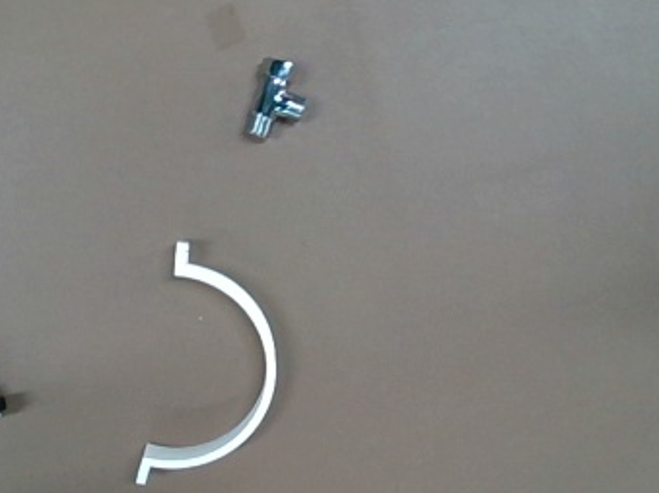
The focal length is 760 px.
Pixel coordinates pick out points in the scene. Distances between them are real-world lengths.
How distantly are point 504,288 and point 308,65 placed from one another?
234 mm

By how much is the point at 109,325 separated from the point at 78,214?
9.1 cm

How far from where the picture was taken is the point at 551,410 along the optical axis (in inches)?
24.64

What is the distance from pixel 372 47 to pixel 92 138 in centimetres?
22.7

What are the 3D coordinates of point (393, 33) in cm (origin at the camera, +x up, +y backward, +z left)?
(16.2, -58.8, -4.8)

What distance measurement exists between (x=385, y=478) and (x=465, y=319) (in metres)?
0.146

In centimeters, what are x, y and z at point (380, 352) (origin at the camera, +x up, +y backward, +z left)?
(-8.5, -60.9, -3.9)

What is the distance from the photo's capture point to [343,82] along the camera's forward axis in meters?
0.587

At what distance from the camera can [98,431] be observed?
59.2cm

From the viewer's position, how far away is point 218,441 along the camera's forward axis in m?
0.597

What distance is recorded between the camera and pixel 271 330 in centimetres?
59.9

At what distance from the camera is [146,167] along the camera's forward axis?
0.578 m

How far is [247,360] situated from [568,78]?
0.333m

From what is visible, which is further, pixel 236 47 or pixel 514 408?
pixel 514 408

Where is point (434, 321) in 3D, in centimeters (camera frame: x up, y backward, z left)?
(-6.0, -61.0, -8.3)

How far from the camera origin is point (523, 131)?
0.604 m

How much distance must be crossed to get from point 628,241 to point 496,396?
0.530ft

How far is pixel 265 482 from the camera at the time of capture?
0.609 meters

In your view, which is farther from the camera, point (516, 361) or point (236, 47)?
point (516, 361)

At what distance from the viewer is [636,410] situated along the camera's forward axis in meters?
0.633

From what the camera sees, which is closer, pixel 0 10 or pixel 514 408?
pixel 0 10
